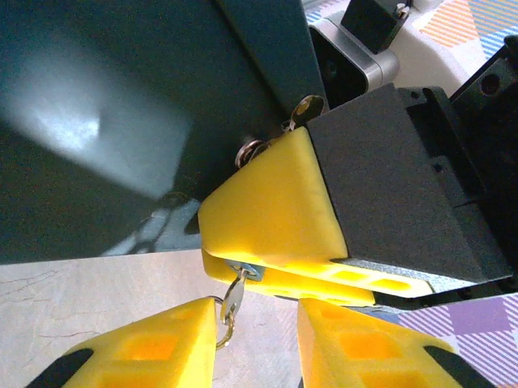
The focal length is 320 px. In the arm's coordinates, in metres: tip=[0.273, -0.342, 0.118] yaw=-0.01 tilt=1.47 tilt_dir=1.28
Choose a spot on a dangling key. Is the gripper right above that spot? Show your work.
Dangling key: at (232, 300)
Spot straight below the gripper: (257, 315)
Offset right in the image ≈ 0.001 m
Offset up in the image ≈ 0.007 m
Image right, in the arm's axes = (cos(yaw), sin(yaw)) = (cos(-0.01), sin(-0.01)) = (1.000, -0.010)
Image up, in the arm's axes = (-sin(yaw), cos(yaw)) = (0.010, 1.000)
Move = offset right × image right + offset up × image up = 0.001 × (1.000, -0.010) + 0.007 × (0.010, 1.000) = (0.001, 0.007) m
New position = tip + move = (0.273, -0.342) + (0.001, 0.007) = (0.274, -0.335) m
Length of the move = √(0.001² + 0.007²) = 0.007 m
Lined up (within 0.02 m)? 0.007 < 0.02, so yes
